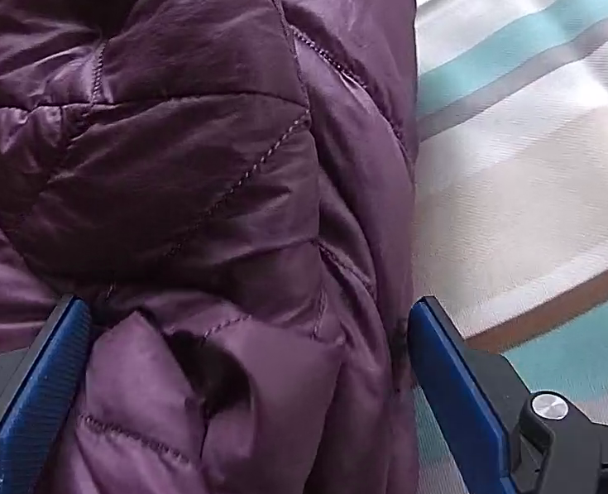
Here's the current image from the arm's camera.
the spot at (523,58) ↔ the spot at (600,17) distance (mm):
34
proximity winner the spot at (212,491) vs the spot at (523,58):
spot at (212,491)
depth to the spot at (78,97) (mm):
102
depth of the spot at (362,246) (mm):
108
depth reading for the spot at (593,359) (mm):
116
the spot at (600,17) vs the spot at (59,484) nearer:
spot at (59,484)
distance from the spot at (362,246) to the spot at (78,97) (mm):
71
